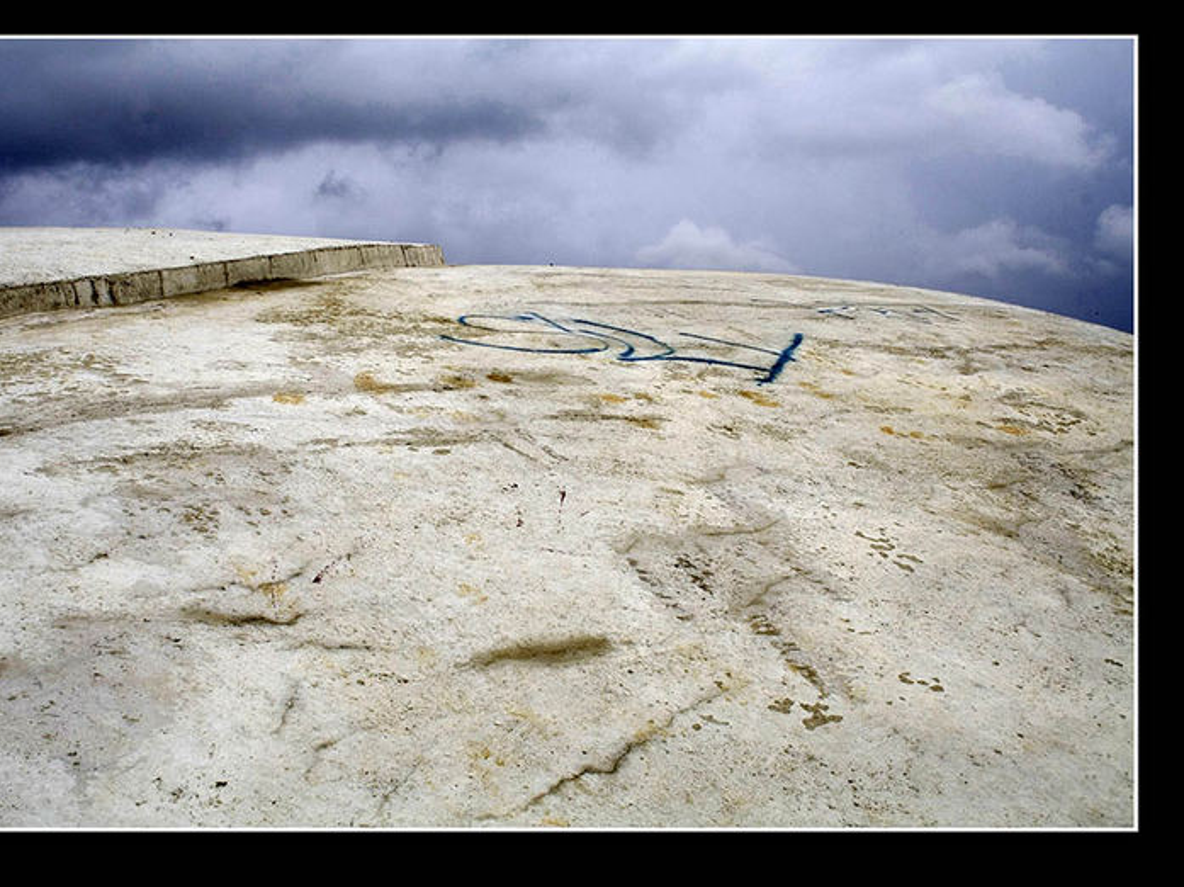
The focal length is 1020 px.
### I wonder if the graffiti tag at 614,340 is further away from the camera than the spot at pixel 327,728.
Yes

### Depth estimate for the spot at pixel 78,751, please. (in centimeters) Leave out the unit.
156.2

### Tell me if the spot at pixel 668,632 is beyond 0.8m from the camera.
Yes

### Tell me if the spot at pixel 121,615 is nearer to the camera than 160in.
Yes

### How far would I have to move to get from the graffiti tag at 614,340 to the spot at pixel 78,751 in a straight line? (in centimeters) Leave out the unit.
215.6

